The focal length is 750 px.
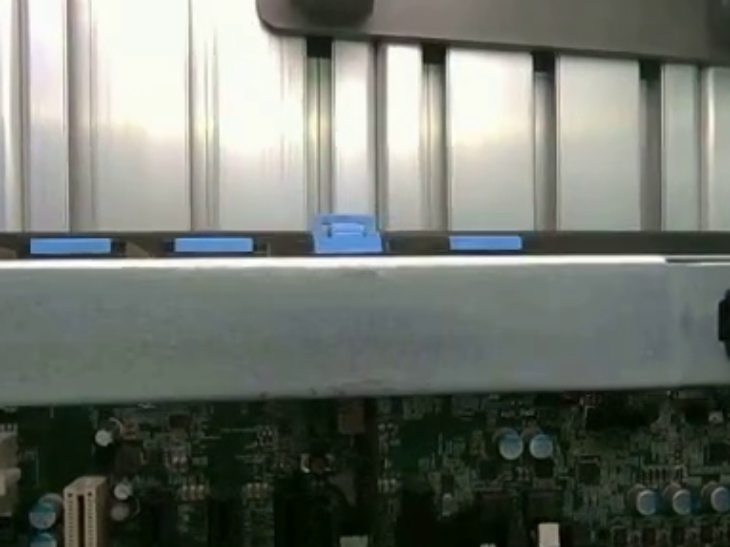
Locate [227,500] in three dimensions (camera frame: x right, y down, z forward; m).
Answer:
(-0.043, 0.072, 0.235)

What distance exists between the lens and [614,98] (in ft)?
0.89

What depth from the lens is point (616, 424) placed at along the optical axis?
0.25 m

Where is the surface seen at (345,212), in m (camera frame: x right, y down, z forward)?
(-0.006, -0.021, 0.262)

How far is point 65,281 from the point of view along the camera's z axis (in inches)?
3.50

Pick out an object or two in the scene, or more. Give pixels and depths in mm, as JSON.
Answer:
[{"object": "motherboard", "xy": [607, 471], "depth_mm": 245}]

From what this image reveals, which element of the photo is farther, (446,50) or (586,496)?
(446,50)

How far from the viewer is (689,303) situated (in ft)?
0.31

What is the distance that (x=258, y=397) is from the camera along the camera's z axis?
0.09 metres

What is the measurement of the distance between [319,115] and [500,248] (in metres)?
0.16

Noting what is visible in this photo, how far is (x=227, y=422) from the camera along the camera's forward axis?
238mm

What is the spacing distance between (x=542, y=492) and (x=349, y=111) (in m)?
0.14

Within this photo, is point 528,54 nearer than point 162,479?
No

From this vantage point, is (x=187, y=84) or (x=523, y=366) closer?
(x=523, y=366)

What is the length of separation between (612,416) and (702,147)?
0.11 metres

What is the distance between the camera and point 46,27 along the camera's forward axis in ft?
0.84

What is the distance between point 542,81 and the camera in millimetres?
271

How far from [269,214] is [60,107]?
78 mm
